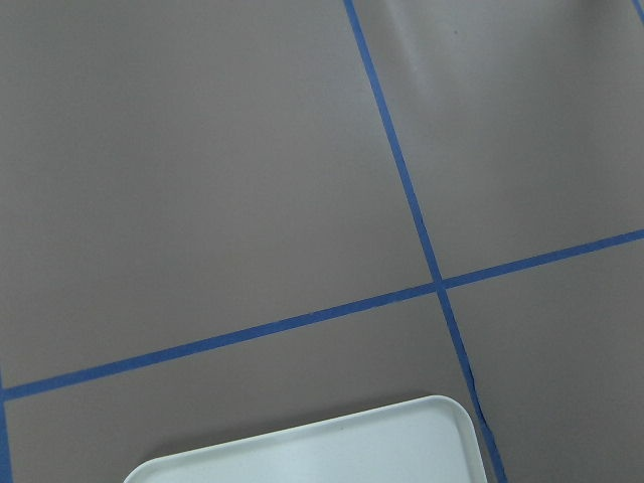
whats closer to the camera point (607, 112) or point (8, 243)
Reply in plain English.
Pretty sure it's point (8, 243).
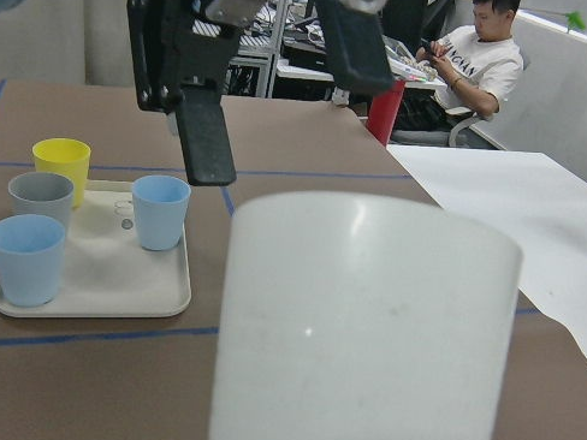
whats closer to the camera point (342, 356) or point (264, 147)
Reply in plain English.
Pretty sure it's point (342, 356).
